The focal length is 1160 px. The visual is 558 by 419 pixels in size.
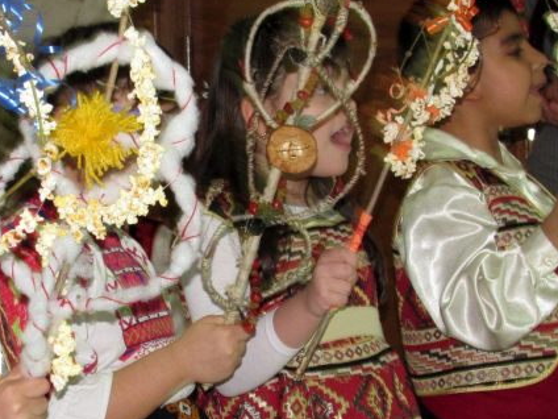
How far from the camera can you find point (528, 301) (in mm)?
2302

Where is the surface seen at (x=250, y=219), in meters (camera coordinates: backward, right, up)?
(-1.75, -0.04, -0.01)

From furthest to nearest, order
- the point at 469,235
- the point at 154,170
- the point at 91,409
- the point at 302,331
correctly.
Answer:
the point at 469,235 → the point at 302,331 → the point at 91,409 → the point at 154,170

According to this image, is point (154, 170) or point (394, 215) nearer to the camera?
point (154, 170)

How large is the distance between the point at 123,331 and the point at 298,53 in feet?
2.10

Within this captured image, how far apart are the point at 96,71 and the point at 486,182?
919 mm

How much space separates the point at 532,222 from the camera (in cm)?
246

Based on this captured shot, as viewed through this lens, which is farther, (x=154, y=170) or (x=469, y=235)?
(x=469, y=235)

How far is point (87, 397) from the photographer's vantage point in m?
1.66

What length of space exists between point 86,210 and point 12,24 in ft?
0.76

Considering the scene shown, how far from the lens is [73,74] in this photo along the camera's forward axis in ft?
6.21

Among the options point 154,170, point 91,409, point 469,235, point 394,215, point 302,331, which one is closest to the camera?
point 154,170

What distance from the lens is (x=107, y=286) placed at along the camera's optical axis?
1.75 metres

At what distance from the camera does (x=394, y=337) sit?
3.52 meters

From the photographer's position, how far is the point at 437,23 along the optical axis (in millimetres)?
2096

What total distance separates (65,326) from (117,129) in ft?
0.82

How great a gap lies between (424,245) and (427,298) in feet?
0.36

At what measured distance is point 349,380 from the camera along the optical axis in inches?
82.1

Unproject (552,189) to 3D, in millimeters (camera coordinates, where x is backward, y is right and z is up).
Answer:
(-3307, 748, 53)

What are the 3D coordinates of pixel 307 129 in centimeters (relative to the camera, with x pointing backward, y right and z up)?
(-186, 4, 13)

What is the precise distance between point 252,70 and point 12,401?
1035 mm

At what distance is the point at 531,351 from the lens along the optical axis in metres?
2.37

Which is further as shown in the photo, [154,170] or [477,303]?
[477,303]
